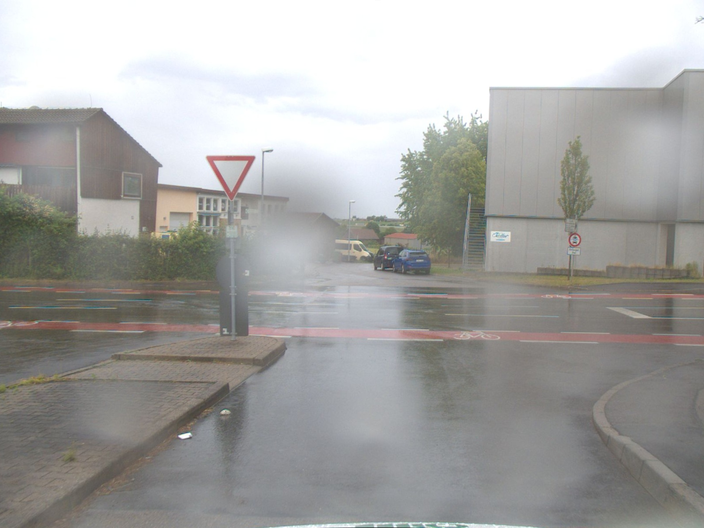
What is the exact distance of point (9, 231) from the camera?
98.1 ft

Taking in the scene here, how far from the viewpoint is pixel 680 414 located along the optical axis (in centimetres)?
675

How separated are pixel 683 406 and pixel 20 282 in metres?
27.2

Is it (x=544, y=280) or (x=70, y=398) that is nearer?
(x=70, y=398)

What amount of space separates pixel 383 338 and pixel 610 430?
820 centimetres

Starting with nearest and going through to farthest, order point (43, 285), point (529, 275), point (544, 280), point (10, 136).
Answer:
1. point (43, 285)
2. point (544, 280)
3. point (529, 275)
4. point (10, 136)

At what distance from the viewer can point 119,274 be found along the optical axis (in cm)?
3040

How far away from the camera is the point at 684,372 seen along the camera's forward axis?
9696 mm

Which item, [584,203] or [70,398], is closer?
[70,398]

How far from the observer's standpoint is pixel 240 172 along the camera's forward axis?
12022 mm

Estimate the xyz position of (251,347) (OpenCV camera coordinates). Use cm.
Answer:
(-165, 130, 1172)

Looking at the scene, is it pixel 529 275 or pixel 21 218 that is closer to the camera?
pixel 21 218

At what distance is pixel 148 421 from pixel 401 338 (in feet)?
28.5

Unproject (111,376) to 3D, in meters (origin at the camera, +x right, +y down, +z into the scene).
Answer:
(-3.06, 1.37, 9.18)

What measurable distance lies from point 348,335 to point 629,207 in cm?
3159

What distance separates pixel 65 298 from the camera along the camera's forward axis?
3026 cm

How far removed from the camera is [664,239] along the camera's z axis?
40830 mm

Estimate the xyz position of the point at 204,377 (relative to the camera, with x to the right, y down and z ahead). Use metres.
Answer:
(-1.92, 1.41, 9.35)

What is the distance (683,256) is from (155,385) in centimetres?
3472

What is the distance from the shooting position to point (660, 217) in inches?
1611

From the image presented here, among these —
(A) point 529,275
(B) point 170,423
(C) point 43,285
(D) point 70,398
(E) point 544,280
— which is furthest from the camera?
(A) point 529,275

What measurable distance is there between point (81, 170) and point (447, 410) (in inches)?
1384

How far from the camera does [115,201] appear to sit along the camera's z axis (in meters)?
41.3
